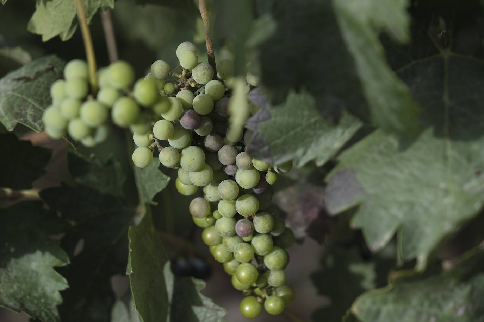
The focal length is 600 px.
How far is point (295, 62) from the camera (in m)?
0.256
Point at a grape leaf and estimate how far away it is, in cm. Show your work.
Pixel: (298, 131)
Edge pixels: (254, 134), (360, 126)
Size in the image = √((360 - 254)² + (134 - 126)²) = 106 px
Real size ≈ 5.2 cm
Distance from the camera = focal length × real size / size in the image = 600 × 5.2 / 106 = 29.4 cm
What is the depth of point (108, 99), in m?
0.248
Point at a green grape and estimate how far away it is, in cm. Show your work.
Pixel: (125, 112)
Edge pixels: (119, 126), (130, 98)
Size in the image = √((130 - 119)² + (126 - 98)²) = 30 px
Real size ≈ 1.2 cm
Distance from the camera = focal length × real size / size in the image = 600 × 1.2 / 30 = 24.0 cm
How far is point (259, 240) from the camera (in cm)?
32.9
